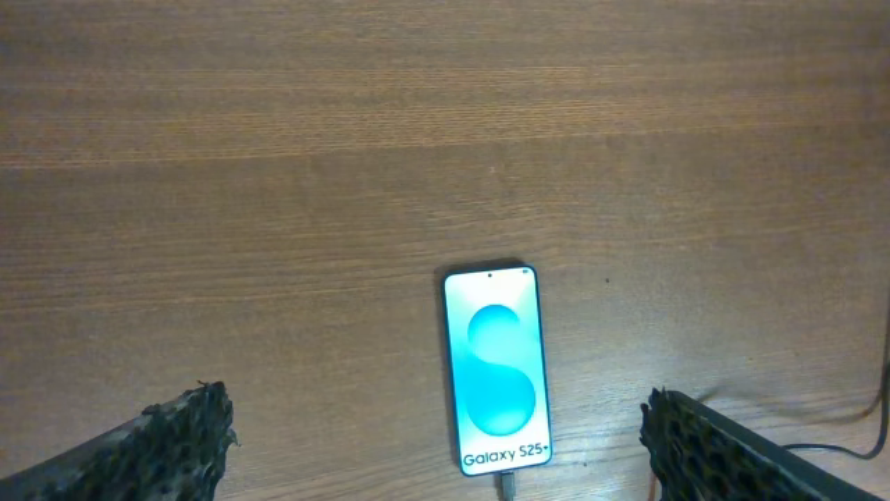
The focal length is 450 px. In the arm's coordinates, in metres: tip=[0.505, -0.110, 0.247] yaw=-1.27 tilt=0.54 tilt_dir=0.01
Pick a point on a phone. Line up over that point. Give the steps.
Phone: at (492, 304)
Where the gripper would land: (388, 313)
Error right in the image ≈ 0.080 m
Error up in the image ≈ 0.008 m
Image right, in the arm's axes = (cos(yaw), sin(yaw)) = (cos(-1.27), sin(-1.27)) = (0.296, -0.955)
Image up, in the arm's axes = (-sin(yaw), cos(yaw)) = (0.955, 0.296)
Move = error right * image right + error up * image up = 0.080 * (0.296, -0.955) + 0.008 * (0.955, 0.296) = (0.031, -0.074) m
New position = tip + move = (0.505, -0.110) + (0.031, -0.074) = (0.536, -0.184) m
Distance to move = sqrt(0.031^2 + (-0.074)^2) = 0.080 m
Already lined up (within 0.02 m)? 0.080 >= 0.02, so no
